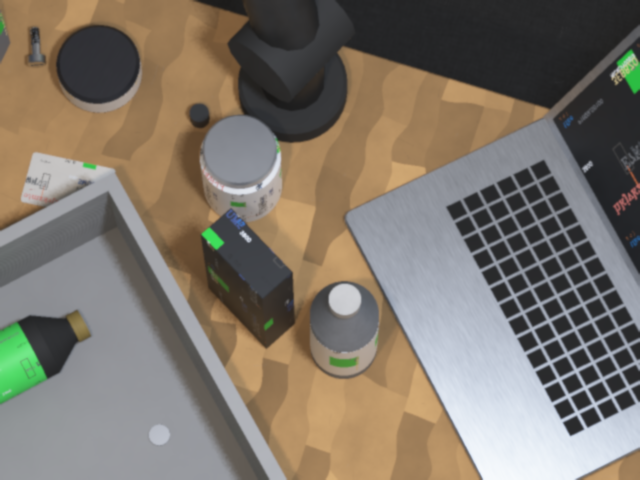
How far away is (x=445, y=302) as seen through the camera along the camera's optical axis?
8.835ft

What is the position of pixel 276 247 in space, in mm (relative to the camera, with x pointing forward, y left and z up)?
(2722, 44, -7)

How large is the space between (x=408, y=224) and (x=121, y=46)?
342 millimetres

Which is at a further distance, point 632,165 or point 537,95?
point 537,95

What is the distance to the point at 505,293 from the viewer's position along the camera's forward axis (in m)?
2.695

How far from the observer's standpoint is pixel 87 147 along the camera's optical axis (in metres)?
2.753

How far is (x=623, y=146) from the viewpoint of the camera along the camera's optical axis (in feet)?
8.764

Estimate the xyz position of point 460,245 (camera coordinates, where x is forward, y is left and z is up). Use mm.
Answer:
(2710, -140, -5)

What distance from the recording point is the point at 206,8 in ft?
9.177

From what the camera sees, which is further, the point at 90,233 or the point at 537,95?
the point at 537,95

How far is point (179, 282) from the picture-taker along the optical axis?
106.76 inches

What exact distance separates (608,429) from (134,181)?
0.535 metres

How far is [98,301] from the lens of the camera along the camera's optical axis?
2703 millimetres

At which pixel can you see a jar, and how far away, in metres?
(241, 167), 2.623 metres

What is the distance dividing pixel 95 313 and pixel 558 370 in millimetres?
461

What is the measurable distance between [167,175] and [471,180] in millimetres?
306

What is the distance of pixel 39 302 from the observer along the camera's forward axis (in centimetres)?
270.3

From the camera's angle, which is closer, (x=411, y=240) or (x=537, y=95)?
(x=411, y=240)

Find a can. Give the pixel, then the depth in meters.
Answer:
(99,68), 2.741 meters
